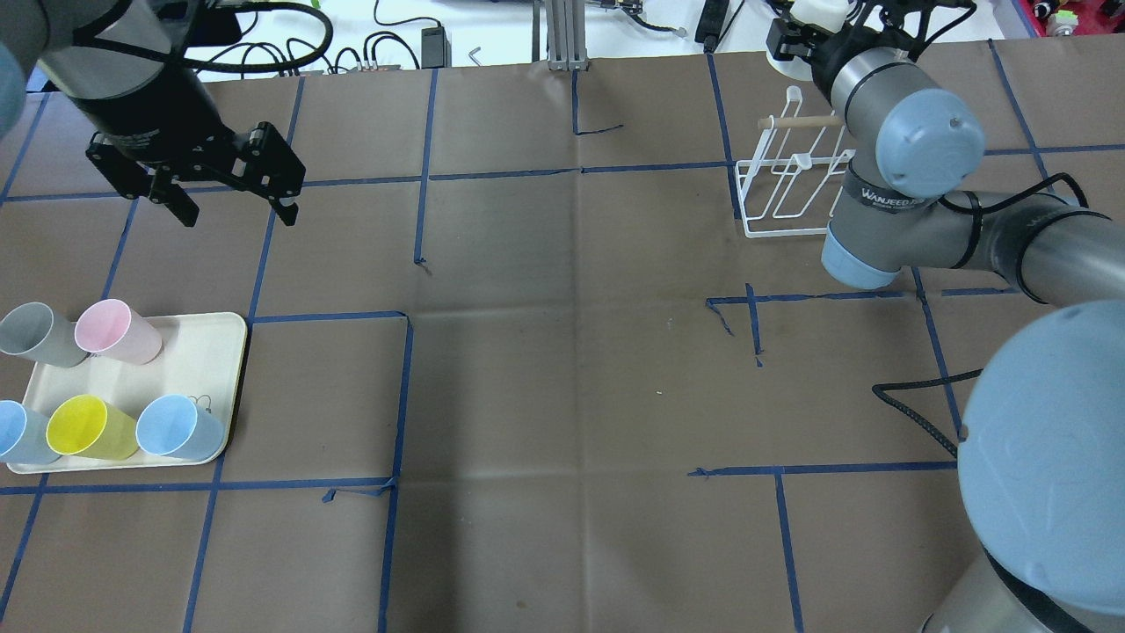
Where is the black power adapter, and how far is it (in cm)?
(436, 51), 119.3 cm
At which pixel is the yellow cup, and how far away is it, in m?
(83, 425), 0.806 m
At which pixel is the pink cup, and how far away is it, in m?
(104, 327), 0.860 m
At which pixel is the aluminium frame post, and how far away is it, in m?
(565, 19), 0.975 m
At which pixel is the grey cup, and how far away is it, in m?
(31, 331), 0.861 m
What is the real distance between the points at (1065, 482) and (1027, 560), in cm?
3.6
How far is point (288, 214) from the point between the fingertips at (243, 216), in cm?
5.1
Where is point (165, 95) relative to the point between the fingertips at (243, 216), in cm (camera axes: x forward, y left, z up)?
-15.1, -2.8, 5.6
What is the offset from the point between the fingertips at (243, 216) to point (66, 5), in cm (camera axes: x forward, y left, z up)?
-22.1, -1.9, 8.0
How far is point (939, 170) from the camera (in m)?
0.493
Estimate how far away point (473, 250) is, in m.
0.936
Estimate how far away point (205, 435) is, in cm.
77.6
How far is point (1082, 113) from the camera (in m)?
0.984
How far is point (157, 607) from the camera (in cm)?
74.6
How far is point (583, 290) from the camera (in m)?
0.894
